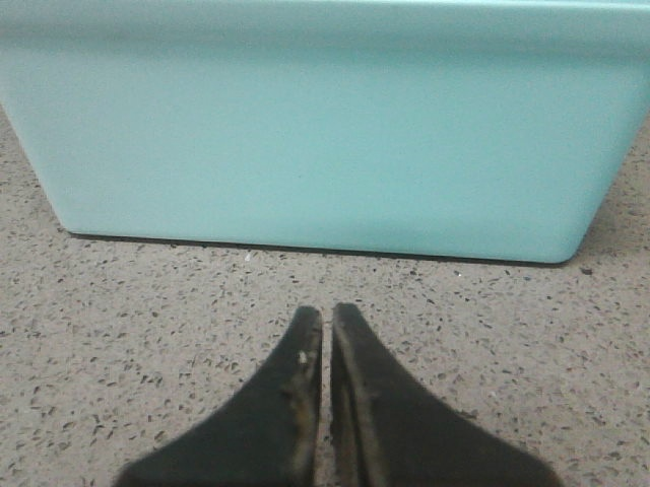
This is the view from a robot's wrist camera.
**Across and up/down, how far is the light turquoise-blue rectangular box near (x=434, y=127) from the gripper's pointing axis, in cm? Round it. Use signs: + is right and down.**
(4, -4)

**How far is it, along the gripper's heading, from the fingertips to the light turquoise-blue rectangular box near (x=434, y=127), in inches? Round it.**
3

